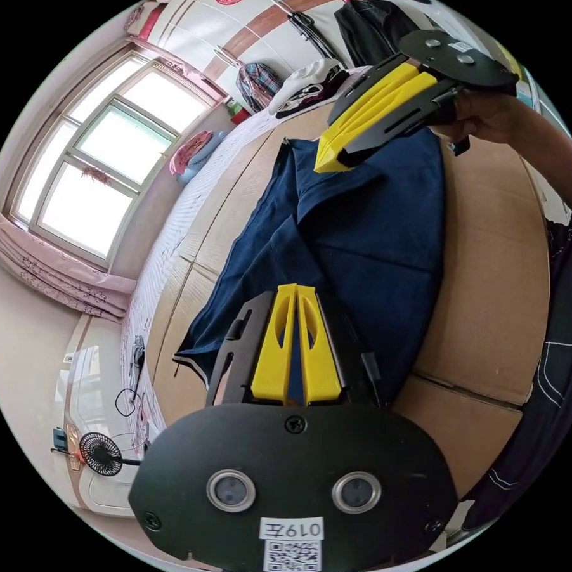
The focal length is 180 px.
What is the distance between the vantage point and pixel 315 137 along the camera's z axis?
1.503 feet

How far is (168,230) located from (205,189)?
839 mm

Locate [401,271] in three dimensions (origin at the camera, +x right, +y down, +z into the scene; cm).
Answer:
(15.0, -1.9, 20.4)

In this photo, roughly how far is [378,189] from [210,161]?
227.5 cm

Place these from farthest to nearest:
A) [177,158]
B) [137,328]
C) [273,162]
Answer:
[177,158], [137,328], [273,162]

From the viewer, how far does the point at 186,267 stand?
0.724 meters

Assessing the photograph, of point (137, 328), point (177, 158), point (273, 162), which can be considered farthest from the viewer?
point (177, 158)

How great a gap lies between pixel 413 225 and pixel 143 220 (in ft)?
10.583

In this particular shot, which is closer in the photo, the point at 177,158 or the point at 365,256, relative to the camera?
the point at 365,256

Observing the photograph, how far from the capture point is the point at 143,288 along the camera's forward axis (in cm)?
161.6

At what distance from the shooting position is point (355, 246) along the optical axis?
0.256 m

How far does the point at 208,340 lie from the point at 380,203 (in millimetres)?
443

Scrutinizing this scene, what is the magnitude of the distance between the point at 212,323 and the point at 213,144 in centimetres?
269.0

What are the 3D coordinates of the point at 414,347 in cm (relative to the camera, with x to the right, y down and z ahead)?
(14.9, 7.1, 16.8)

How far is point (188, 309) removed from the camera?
0.570 meters

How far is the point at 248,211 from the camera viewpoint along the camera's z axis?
52.0 cm

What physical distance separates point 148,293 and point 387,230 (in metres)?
1.809

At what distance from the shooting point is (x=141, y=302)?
1.478 meters

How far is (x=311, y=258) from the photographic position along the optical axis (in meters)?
0.283

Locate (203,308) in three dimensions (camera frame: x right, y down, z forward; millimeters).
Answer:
(-231, 62, 465)

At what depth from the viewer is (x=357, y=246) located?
10.00 inches

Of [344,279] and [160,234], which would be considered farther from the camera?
[160,234]

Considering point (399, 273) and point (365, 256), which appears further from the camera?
point (365, 256)
